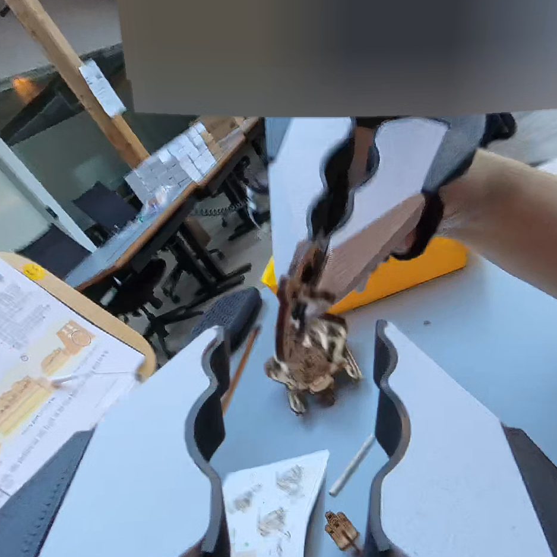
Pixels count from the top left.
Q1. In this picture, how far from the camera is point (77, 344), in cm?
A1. 58.1 cm

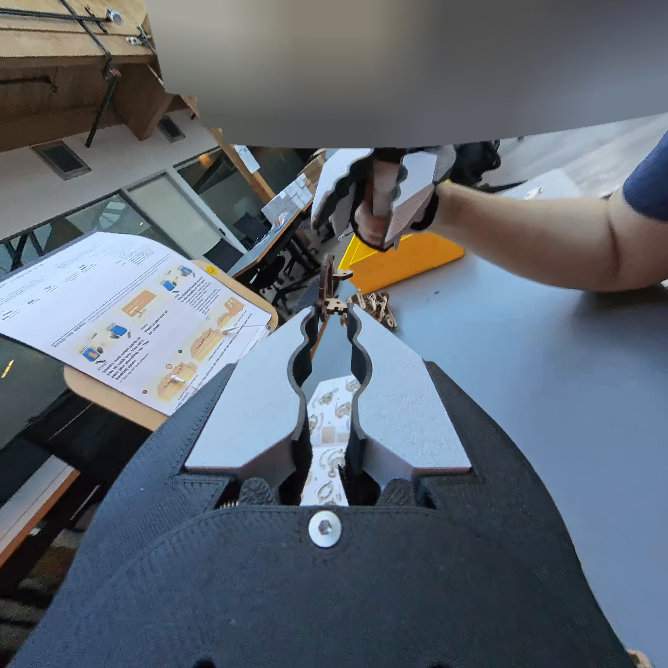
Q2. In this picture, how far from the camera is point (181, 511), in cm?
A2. 5.6 cm

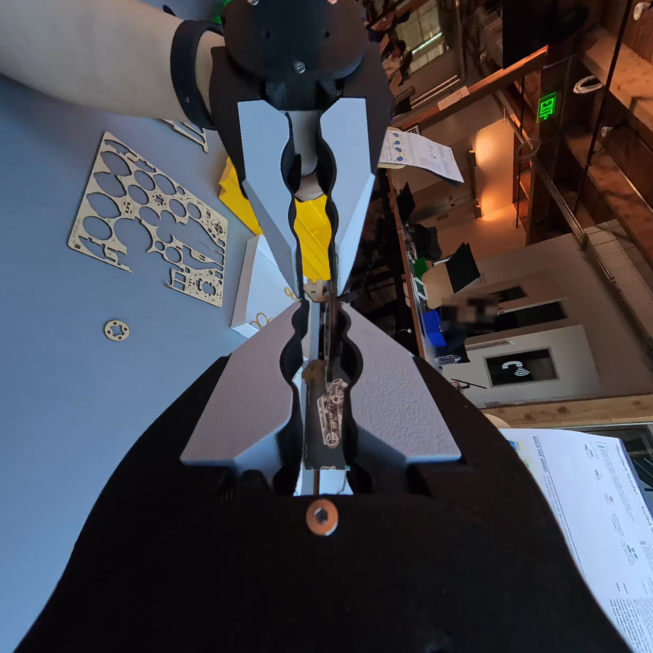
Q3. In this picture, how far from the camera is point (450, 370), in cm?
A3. 436.9 cm

